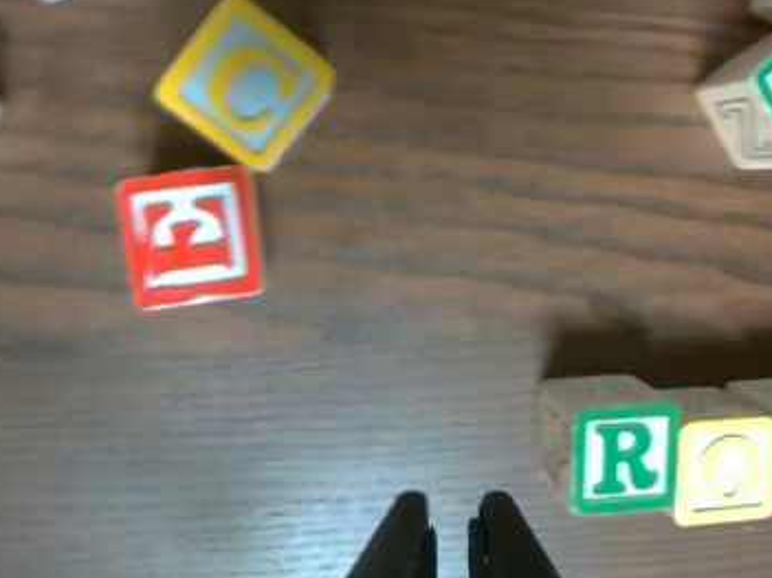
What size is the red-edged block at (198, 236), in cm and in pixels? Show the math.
Physical span: about 3.0 cm
Edge pixels: (126, 246), (259, 228)
Span in the image = sqrt((259 - 126)^2 + (246 - 228)^2) = 134 px
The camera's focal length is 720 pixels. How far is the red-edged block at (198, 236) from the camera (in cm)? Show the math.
Depth = focal length * physical span / span in the image = 720 * 3.0 / 134 = 16.1 cm
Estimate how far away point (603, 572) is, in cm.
22.8
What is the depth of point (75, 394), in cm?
19.2
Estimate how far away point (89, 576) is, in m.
0.199
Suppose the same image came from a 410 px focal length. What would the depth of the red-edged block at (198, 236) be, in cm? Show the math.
Depth = focal length * physical span / span in the image = 410 * 3.0 / 134 = 9.2 cm
